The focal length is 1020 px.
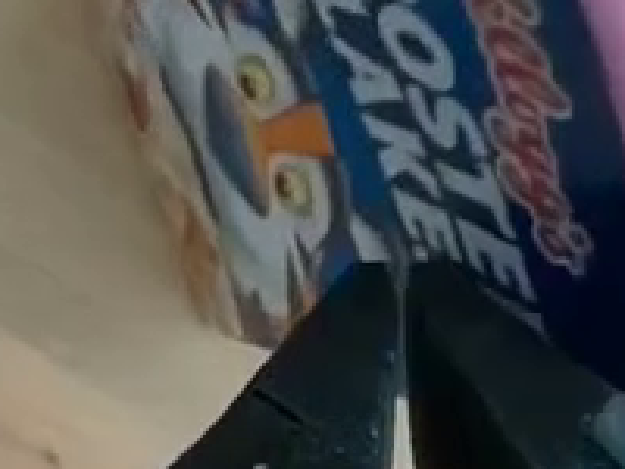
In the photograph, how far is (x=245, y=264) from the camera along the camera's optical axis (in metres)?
0.161

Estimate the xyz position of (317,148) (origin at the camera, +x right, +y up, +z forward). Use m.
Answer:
(0.001, 0.011, 0.127)

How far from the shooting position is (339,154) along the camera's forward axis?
12.2 cm

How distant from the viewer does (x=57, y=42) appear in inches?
7.00

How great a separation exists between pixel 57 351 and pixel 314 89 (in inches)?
3.24

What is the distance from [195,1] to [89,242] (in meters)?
0.058

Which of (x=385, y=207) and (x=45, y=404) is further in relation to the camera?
(x=45, y=404)

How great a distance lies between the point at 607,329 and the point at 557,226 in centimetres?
1.0

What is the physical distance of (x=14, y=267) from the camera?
0.176 meters

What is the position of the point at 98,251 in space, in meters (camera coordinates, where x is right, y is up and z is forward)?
(-0.038, -0.003, 0.182)

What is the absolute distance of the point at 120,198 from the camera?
18.3 centimetres

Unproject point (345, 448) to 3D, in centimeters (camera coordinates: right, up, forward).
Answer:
(0.2, -1.4, 6.8)

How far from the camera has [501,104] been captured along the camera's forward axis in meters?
0.093

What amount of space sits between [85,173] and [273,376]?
110 millimetres

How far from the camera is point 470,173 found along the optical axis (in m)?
0.101

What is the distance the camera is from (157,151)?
17.6 cm

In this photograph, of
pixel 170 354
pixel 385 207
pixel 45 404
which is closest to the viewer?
pixel 385 207

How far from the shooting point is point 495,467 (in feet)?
0.242

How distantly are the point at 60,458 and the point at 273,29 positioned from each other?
0.235 meters

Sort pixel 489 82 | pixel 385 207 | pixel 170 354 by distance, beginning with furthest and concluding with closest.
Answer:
pixel 170 354, pixel 385 207, pixel 489 82

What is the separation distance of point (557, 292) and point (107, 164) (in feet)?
0.347

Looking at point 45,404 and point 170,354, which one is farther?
point 45,404

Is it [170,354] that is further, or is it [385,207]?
[170,354]
